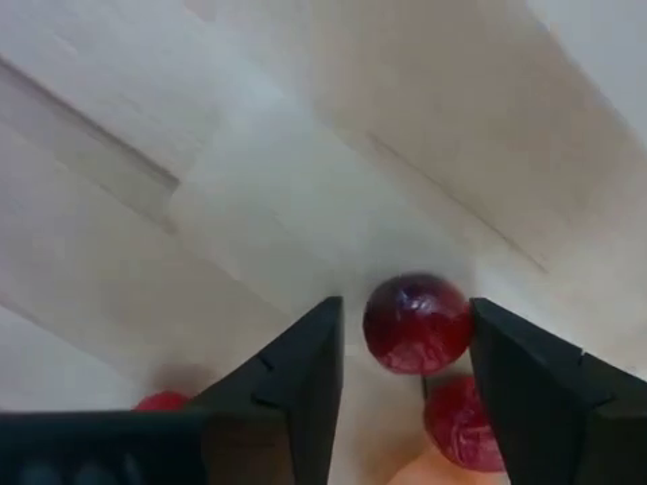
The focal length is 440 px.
<question>Tell me if the small dark-red cherry-like ball at x=418, y=322 would slide into a 5.1 centimeters opening without touching the sides. (yes/no)</question>
<answer>Yes</answer>
<question>What distance is the small dark-red cherry-like ball at x=418, y=322 from the camera at?</question>
<answer>10 centimeters</answer>
